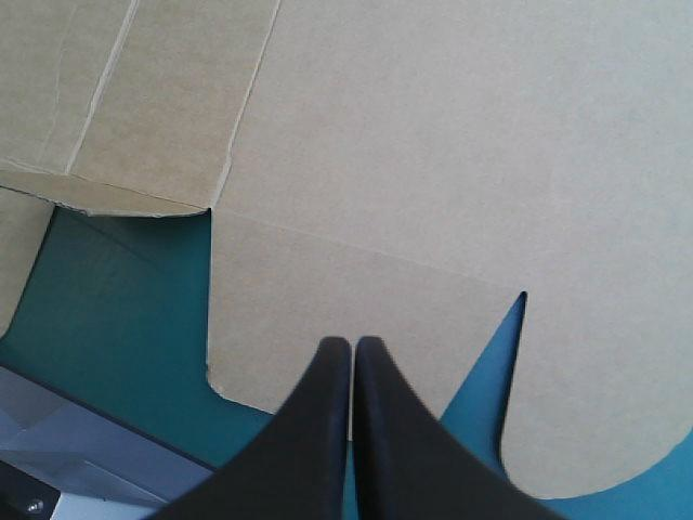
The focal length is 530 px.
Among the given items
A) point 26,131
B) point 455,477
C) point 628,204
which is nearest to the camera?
point 455,477

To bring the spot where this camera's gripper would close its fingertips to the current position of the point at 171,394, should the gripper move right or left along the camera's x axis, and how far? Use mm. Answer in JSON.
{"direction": "left", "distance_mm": 98}

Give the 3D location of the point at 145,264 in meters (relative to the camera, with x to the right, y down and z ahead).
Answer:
(-0.117, 0.018, 0.314)

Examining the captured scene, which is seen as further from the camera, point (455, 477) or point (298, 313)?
point (298, 313)

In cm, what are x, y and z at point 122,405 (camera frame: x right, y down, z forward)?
(-12.4, 9.5, 30.1)

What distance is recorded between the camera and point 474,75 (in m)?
0.309

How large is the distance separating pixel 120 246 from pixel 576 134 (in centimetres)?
26.8

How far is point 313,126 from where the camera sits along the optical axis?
31.6 centimetres

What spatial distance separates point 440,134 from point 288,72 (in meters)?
0.100

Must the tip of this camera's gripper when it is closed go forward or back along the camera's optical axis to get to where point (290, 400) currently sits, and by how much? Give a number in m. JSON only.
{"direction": "back", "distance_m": 0.032}

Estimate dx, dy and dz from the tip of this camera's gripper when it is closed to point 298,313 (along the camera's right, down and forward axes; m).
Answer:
(-0.027, 0.012, 0.174)

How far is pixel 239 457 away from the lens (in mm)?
73

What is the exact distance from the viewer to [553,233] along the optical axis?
0.940 feet

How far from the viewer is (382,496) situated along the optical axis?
0.211 ft

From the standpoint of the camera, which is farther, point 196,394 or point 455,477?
point 196,394

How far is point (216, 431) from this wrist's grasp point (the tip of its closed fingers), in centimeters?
19.8

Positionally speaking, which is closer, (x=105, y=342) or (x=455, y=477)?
(x=455, y=477)

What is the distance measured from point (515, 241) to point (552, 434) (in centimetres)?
9.9

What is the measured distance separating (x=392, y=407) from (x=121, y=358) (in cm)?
25.9

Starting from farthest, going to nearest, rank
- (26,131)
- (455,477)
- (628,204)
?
(26,131) → (628,204) → (455,477)

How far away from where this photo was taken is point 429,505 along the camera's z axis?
6.2cm

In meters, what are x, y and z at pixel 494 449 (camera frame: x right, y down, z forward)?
(0.076, 0.109, 0.274)

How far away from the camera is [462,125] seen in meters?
0.304

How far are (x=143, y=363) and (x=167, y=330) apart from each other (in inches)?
0.86

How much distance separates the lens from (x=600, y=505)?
26.1cm

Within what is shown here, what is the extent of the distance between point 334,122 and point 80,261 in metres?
0.172

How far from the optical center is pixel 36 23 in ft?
1.168
